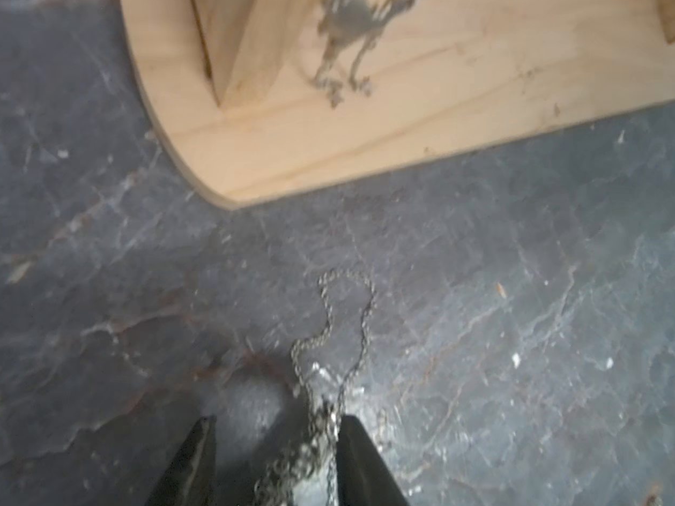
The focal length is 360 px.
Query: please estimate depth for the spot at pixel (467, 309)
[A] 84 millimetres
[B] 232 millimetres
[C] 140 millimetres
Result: C
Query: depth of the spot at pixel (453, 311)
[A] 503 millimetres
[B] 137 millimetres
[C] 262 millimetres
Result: B
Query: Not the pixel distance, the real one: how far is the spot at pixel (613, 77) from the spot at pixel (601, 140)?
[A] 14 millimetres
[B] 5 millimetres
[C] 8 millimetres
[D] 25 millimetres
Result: D
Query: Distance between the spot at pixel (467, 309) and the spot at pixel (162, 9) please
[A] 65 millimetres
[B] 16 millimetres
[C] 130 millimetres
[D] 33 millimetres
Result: C
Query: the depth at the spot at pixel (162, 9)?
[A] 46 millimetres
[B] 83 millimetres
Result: B
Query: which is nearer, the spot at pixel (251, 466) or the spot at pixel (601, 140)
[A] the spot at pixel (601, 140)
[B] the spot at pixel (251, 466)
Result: B
